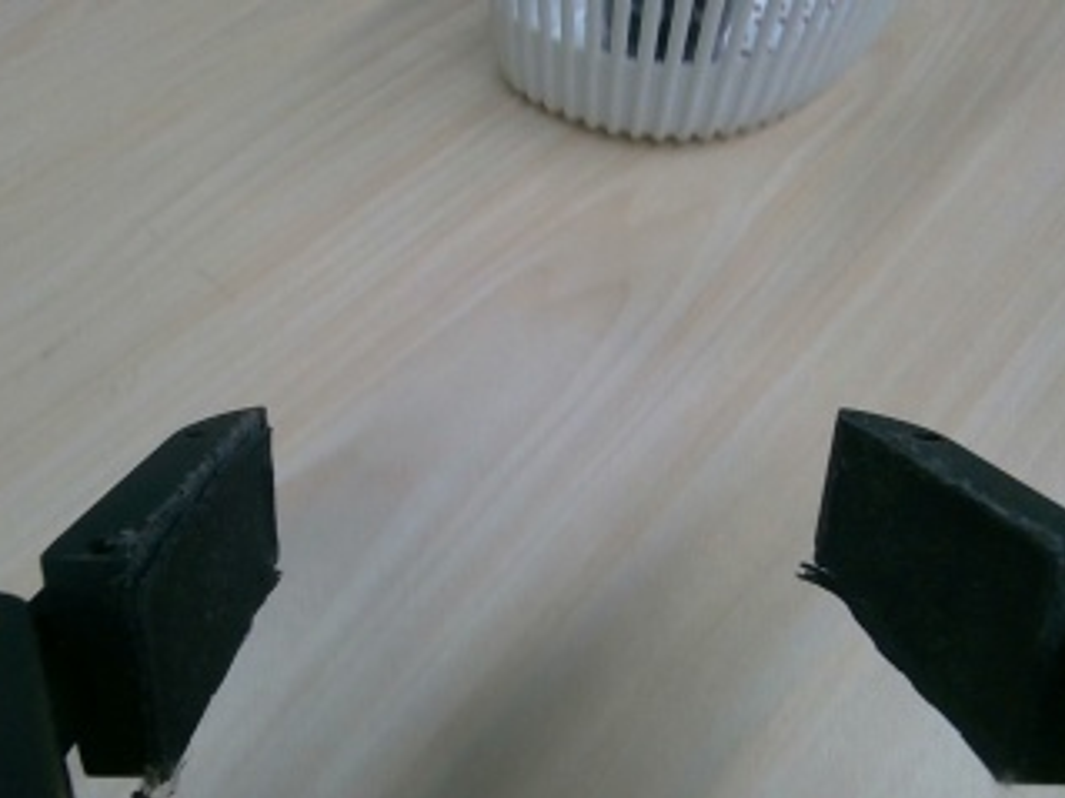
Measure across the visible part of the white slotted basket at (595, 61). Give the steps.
True span ≈ 10.5 cm
Edges: (505, 70), (842, 70)
Apparent span = 842 - 505 = 337 px
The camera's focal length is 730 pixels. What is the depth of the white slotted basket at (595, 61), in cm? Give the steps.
Distance = focal length · true span / apparent span = 730 · 10.5 / 337 = 22.7 cm
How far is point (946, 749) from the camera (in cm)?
14.3
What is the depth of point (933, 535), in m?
0.08
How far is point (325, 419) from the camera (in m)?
0.19
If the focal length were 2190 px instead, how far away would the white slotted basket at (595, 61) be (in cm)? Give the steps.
Distance = focal length · true span / apparent span = 2190 · 10.5 / 337 = 68.2 cm
